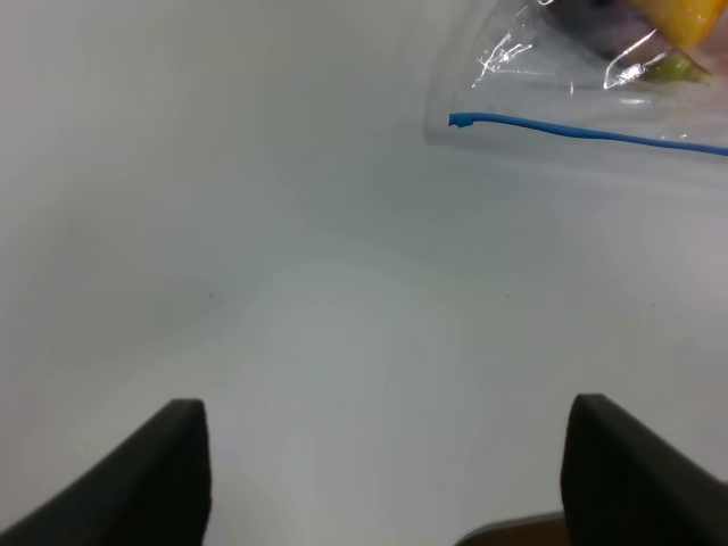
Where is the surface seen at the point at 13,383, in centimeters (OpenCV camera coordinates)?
(-19.6, 5.9, 38.2)

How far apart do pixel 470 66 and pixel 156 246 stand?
294 millimetres

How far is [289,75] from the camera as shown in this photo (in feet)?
1.795

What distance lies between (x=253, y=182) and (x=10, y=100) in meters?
0.196

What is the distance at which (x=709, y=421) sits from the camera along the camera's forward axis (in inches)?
15.48

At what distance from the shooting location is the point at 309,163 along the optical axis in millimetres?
494

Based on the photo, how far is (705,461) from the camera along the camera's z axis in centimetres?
37.9

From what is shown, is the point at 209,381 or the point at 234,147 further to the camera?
the point at 234,147

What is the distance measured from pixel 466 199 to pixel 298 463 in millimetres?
219

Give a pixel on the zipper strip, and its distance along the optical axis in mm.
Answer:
[568, 129], 528 mm

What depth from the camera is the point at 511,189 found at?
19.29 inches

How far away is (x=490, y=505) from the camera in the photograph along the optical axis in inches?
14.09

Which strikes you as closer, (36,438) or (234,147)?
(36,438)

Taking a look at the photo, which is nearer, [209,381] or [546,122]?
[209,381]

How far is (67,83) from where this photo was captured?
52.5cm

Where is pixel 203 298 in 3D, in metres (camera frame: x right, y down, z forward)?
(-0.102, 0.013, 0.421)

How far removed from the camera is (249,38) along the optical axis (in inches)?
22.48

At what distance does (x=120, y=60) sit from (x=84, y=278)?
0.684ft
